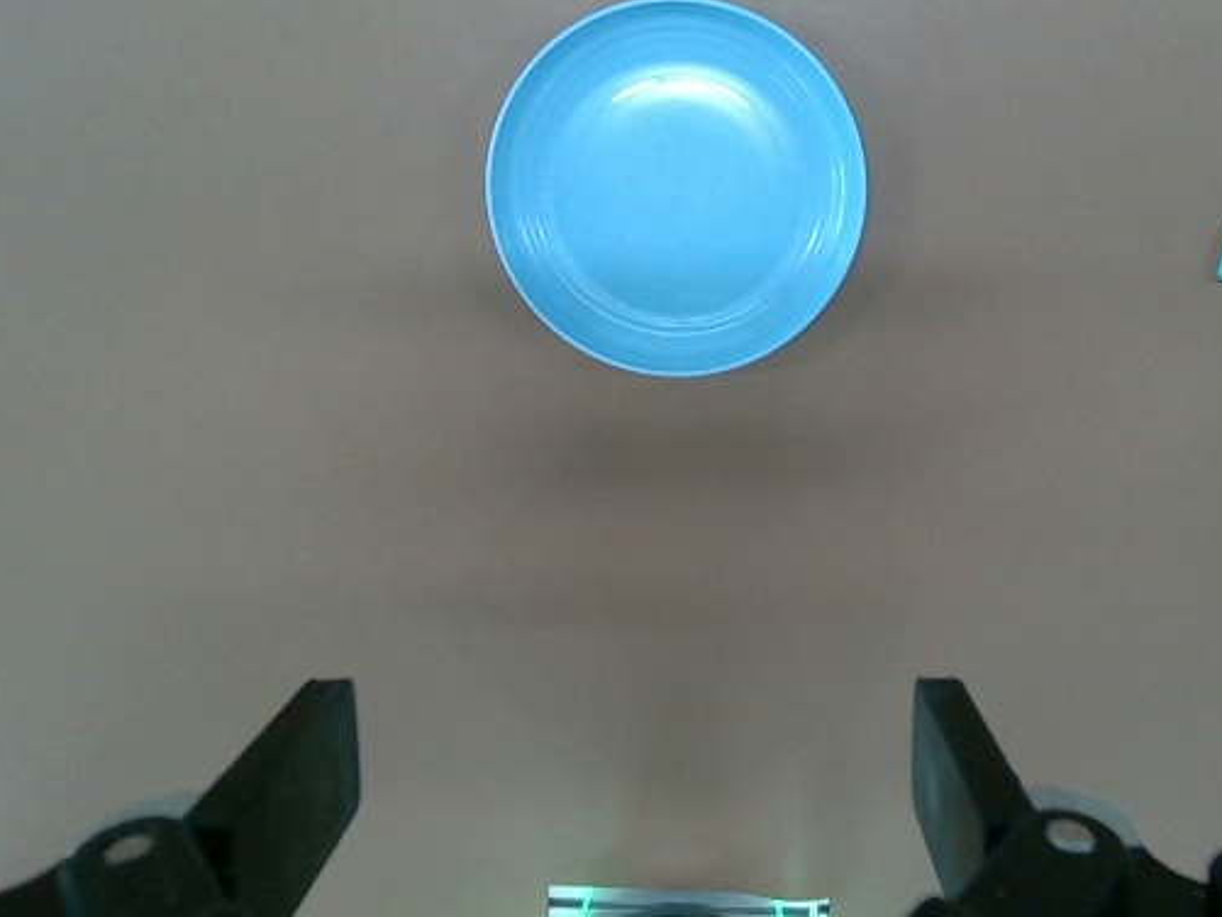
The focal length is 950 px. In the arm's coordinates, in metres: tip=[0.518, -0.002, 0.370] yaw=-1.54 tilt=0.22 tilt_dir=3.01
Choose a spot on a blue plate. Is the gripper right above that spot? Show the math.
Blue plate: at (676, 171)
Spot straight below the gripper: (702, 253)
Gap right in the picture ≈ -0.014 m
Gap up in the picture ≈ 0.044 m
Picture right, in the arm's axes = (cos(yaw), sin(yaw)) = (cos(-1.54), sin(-1.54)) = (0.031, -1.000)
Picture up, in the arm's axes = (-sin(yaw), cos(yaw)) = (1.000, 0.031)
Move = gap right × picture right + gap up × picture up = -0.014 × (0.031, -1.000) + 0.044 × (1.000, 0.031) = (0.044, 0.015) m
New position = tip + move = (0.518, -0.002) + (0.044, 0.015) = (0.562, 0.013) m
Distance to move = √(0.044² + 0.015²) = 0.046 m
Lined up (within 0.02 m)? 0.046 ≥ 0.02, so no
